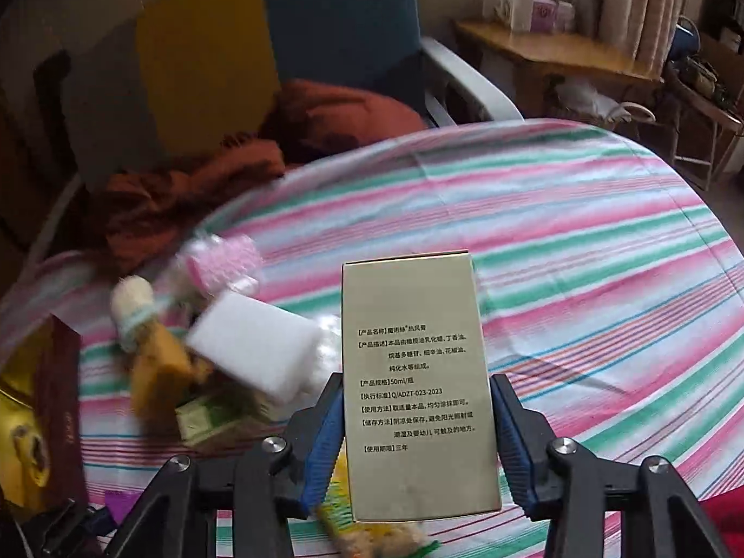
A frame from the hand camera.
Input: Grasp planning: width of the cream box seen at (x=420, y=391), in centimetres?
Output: 5.3
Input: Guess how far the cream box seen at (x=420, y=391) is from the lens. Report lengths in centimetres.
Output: 11.4
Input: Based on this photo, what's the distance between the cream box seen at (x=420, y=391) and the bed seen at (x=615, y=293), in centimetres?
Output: 25.0
